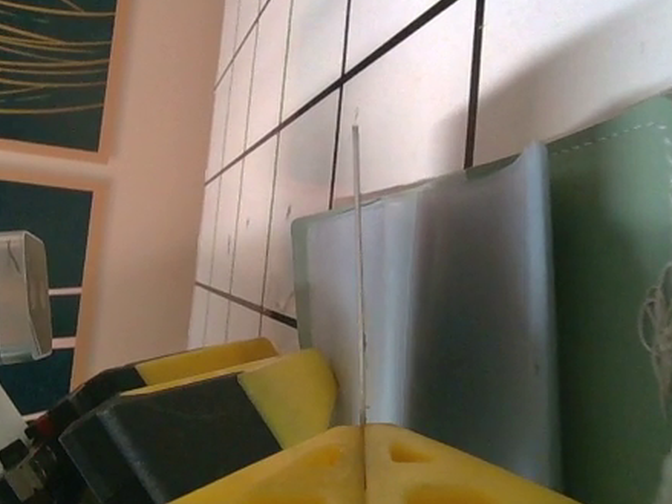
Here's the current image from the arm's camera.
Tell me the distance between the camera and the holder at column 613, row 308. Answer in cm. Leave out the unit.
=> 9.1
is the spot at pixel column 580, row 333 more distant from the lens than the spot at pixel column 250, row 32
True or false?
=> False
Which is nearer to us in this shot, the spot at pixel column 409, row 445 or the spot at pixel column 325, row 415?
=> spot at pixel column 409, row 445
